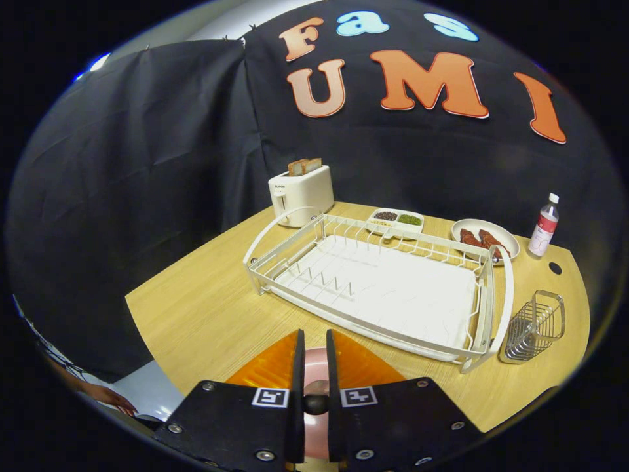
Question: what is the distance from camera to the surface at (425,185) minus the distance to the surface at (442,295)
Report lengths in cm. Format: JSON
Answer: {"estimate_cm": 32.0}

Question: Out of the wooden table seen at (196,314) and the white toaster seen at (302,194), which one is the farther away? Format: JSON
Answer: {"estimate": "white toaster"}

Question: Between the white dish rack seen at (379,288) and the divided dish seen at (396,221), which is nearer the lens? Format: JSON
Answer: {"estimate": "white dish rack"}

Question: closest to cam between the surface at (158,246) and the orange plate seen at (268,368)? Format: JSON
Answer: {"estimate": "orange plate seen at (268,368)"}

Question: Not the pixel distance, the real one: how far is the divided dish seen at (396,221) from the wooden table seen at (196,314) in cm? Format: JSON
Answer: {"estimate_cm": 54.0}

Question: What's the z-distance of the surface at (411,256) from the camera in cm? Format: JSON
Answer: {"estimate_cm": 40.8}

